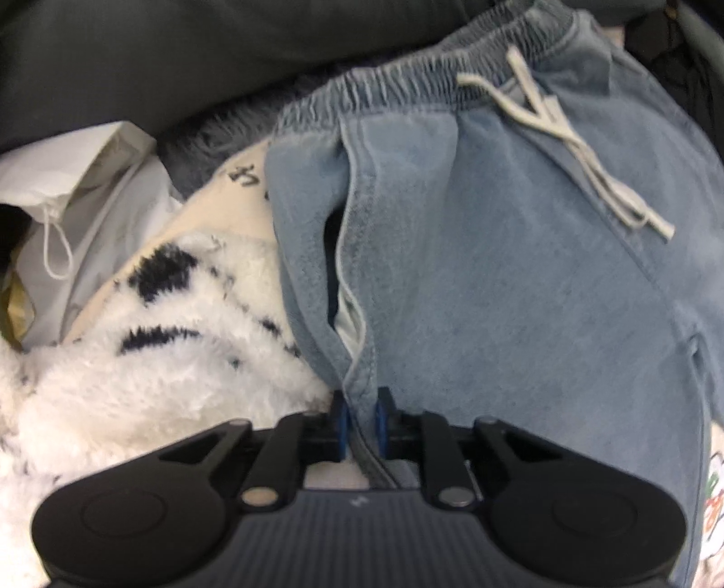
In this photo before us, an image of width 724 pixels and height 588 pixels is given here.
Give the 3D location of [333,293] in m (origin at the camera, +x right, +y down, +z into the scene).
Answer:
(-0.014, -0.013, 0.139)

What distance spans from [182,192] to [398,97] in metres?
0.16

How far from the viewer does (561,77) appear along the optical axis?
0.19 metres

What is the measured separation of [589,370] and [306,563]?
0.20m

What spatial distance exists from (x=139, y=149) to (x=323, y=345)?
0.668ft

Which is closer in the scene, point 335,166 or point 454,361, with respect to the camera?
point 335,166

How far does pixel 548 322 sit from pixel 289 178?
0.17 meters

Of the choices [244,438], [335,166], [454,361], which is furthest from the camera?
[454,361]

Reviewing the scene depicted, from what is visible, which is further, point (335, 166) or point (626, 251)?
point (626, 251)

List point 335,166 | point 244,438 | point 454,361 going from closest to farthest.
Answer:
point 244,438
point 335,166
point 454,361

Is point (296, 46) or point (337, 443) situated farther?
point (296, 46)

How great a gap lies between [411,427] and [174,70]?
0.799 ft

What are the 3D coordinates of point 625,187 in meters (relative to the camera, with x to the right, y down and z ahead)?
(0.217, -0.115, 0.199)

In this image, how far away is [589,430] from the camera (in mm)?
168

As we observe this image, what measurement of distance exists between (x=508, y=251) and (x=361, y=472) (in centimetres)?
15.3

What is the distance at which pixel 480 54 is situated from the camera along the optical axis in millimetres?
177

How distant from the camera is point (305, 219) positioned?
0.461ft

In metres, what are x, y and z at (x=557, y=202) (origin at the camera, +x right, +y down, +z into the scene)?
(0.135, -0.087, 0.197)

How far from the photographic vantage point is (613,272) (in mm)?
191

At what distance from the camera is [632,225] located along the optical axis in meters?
0.20

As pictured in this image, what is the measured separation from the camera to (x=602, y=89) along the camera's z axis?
0.639 feet

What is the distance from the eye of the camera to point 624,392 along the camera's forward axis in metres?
0.17

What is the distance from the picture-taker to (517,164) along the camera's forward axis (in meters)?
0.20
